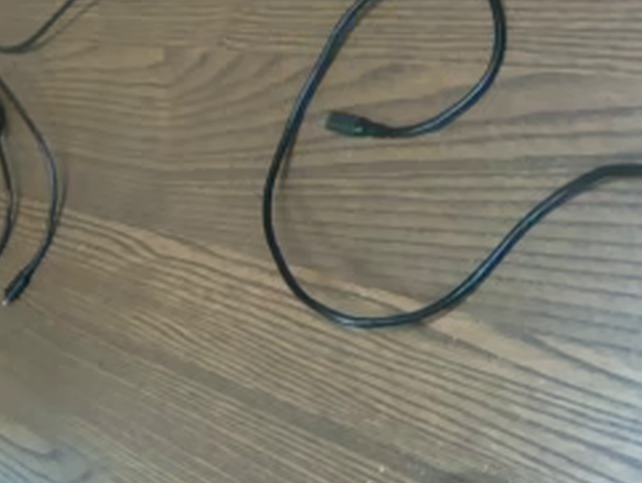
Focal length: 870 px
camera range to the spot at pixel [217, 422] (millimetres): 501
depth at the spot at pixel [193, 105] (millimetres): 556
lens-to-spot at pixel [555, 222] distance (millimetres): 412
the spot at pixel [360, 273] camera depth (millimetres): 464
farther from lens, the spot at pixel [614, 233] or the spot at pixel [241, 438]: spot at pixel [241, 438]
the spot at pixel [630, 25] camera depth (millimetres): 409
